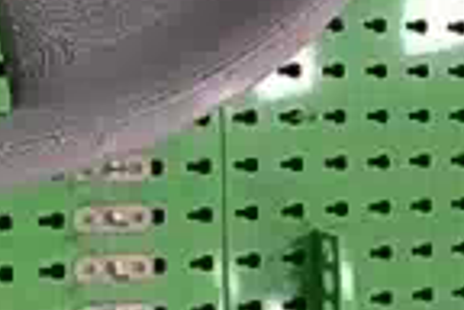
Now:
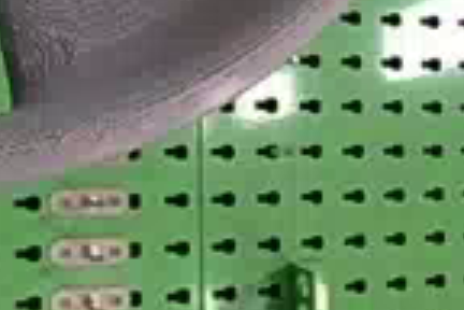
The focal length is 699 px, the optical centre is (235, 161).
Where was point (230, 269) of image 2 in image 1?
[254, 236]
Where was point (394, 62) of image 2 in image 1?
[420, 26]
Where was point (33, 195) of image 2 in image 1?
hidden
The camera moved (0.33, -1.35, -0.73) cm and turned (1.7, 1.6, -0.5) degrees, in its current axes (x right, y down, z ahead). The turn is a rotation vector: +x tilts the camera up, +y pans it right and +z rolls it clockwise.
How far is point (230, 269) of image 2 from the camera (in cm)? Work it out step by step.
Same point in image 1: (254, 236)
Lens distortion: small
Corrected for the turn = (254, 236) rotated by (-1.7, -1.6, 0.5) degrees = (234, 257)
Shift in y = 257 − 269 = -12 px
Pixels from centre = 257 − 161 = 96 px
Depth = (focal length × move down − pixels from centre × move ahead) ÷ shift = (699 × (-1.35) − 96 × (-0.73)) ÷ (-12) = (-943.65 − (-70.08)) ÷ (-12) = -873.57 ÷ (-12) = 72.8 cm
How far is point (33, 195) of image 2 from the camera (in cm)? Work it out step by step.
Same point in image 1: hidden, so can't triangulate
Depth ≈ 67.8 cm
